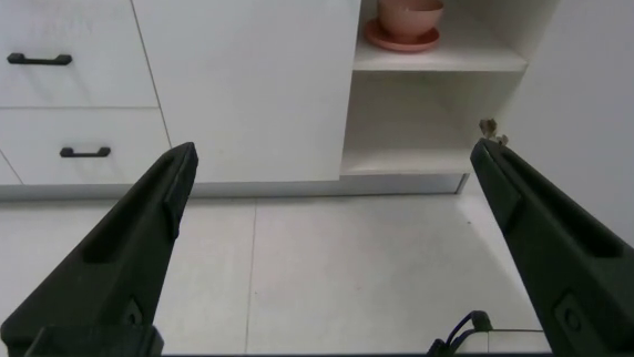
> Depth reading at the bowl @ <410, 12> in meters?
0.756 m
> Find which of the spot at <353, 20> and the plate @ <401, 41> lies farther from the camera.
the plate @ <401, 41>
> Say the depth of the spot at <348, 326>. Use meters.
0.745 m
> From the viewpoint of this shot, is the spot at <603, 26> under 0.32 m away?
no
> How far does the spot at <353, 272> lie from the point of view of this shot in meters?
0.839 m
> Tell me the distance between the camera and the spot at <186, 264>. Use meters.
0.831 m
